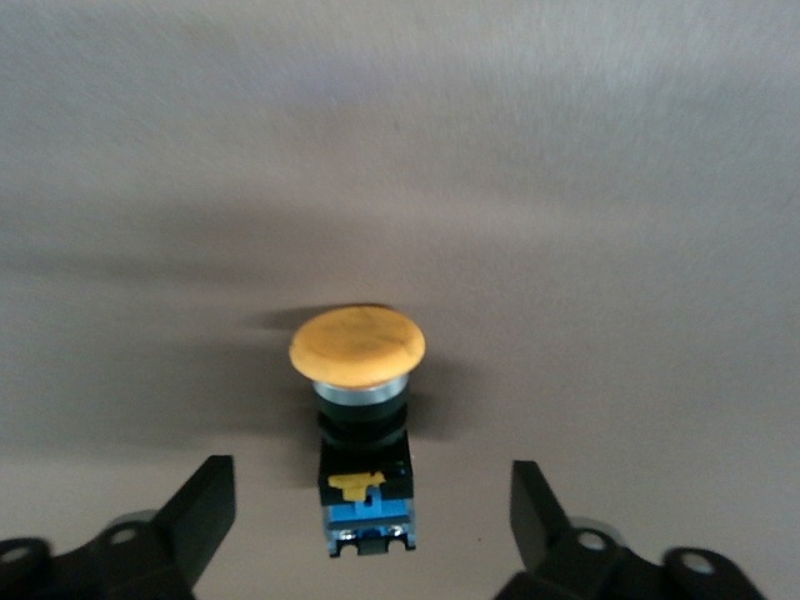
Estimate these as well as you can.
If I wanted my jaws lined up with the button @ [360, 375], how far would I slide sideways?
Probably 1 mm left.

As seen by the hand camera, should the hand move up or down to line up on the button @ [360, 375]?
Up from the camera's view.

